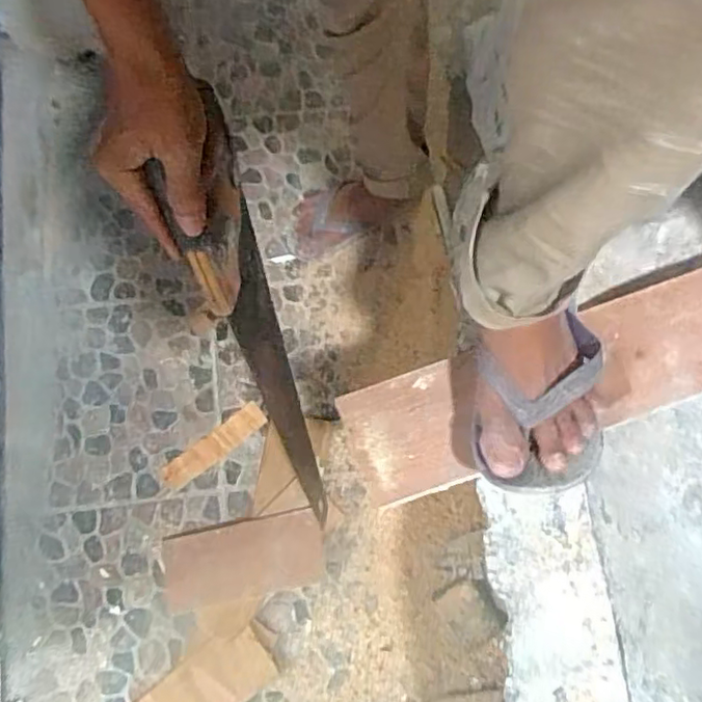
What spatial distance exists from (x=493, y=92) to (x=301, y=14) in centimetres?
51.2

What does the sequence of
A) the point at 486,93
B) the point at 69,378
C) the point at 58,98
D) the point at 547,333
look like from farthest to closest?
the point at 58,98
the point at 69,378
the point at 486,93
the point at 547,333

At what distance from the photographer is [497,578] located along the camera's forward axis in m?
0.543

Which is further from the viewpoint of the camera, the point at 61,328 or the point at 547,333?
the point at 61,328

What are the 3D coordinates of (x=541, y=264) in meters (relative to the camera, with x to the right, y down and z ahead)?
(0.117, -0.053, 0.399)

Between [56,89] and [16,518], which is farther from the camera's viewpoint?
[56,89]

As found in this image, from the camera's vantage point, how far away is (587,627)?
0.528 meters

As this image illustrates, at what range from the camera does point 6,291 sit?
1026mm

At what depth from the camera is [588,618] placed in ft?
1.738

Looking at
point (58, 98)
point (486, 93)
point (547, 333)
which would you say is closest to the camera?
point (547, 333)

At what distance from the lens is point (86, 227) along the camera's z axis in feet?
3.575

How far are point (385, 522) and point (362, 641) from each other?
6.61 inches

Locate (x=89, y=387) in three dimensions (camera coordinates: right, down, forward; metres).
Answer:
(-0.411, 0.058, 1.023)

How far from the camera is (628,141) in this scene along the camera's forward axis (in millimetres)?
302

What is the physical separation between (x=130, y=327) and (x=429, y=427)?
666 mm

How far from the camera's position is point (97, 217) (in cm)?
109.2

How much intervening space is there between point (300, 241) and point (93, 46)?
1.652 feet

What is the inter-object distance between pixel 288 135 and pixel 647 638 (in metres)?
0.937

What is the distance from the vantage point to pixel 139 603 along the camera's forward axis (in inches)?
36.84

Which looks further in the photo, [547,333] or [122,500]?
[122,500]

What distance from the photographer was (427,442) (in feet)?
1.799

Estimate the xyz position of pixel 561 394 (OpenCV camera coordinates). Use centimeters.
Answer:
(15.6, 3.2, 48.1)

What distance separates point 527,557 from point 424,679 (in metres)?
0.472
